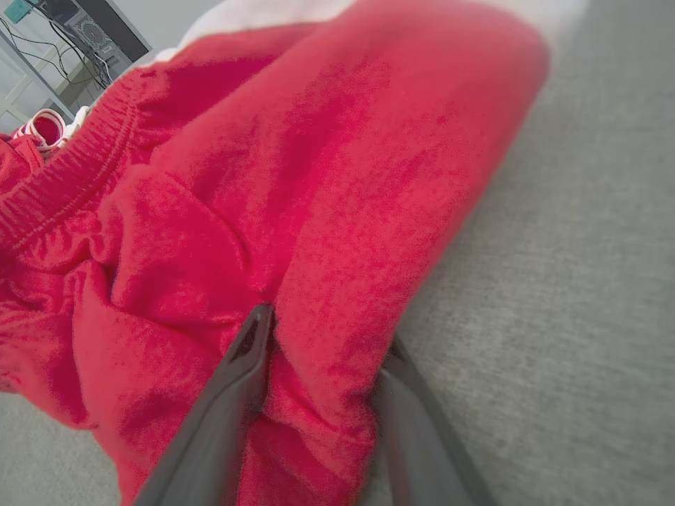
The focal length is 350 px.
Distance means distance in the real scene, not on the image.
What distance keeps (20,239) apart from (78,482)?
9.9 centimetres

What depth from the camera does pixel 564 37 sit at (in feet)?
0.395

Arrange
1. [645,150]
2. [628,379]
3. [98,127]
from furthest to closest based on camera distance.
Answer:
[98,127] > [645,150] > [628,379]

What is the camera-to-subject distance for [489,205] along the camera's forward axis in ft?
0.322

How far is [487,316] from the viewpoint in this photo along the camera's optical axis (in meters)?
0.084

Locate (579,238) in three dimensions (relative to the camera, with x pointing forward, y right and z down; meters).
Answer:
(0.084, 0.056, -0.003)

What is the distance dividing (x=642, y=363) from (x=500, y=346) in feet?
0.082

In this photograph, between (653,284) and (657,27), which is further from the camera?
(657,27)

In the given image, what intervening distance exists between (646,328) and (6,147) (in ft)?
1.367

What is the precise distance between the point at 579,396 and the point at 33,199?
17.5 centimetres

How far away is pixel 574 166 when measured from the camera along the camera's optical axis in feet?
0.309

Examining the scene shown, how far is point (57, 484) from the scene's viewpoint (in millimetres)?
126

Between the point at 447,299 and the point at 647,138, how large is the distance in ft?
0.205

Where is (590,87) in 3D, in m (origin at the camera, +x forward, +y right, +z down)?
(0.105, 0.072, -0.047)

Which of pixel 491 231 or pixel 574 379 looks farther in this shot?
pixel 491 231

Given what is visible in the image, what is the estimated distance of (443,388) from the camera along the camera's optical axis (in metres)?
0.080

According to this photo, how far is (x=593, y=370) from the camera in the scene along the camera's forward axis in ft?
0.231

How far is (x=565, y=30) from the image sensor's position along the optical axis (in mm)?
122

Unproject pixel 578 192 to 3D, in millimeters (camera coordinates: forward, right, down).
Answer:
(90, 59, -15)

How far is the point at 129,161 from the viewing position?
127 millimetres

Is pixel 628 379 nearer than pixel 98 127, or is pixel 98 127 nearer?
pixel 628 379

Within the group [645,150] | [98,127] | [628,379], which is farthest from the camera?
[98,127]

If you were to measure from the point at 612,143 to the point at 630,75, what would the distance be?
0.026 m
